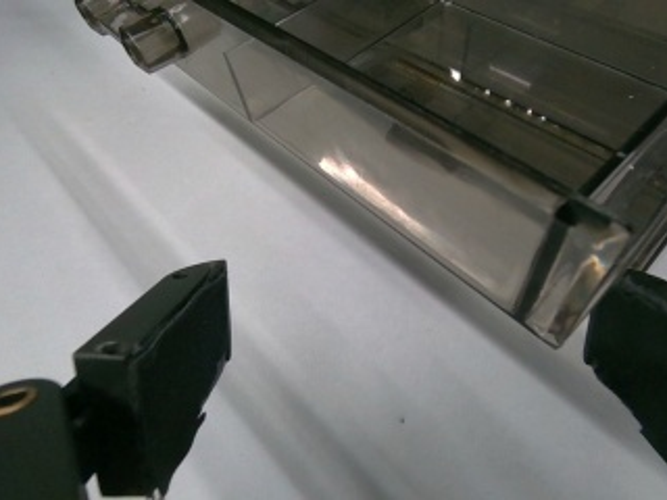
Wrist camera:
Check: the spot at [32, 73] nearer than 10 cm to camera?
No

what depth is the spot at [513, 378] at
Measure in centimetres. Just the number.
12.8

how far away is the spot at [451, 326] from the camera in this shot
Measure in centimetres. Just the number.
14.0

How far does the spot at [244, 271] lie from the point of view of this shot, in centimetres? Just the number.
16.3

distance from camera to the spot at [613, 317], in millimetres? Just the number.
82

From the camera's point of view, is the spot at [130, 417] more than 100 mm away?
No

